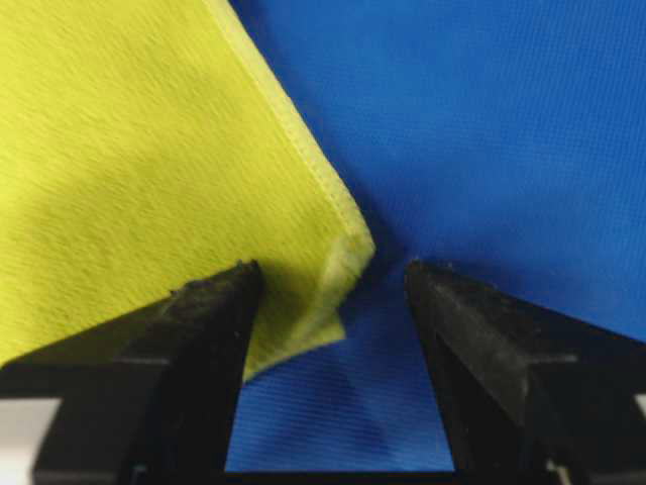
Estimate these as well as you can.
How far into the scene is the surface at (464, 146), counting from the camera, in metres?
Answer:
around 0.164 metres
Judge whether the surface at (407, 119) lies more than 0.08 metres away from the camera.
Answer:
yes
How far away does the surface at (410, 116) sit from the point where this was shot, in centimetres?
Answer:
around 16.5 centimetres
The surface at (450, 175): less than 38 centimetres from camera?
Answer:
yes
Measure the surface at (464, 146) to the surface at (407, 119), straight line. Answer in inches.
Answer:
around 0.6 inches
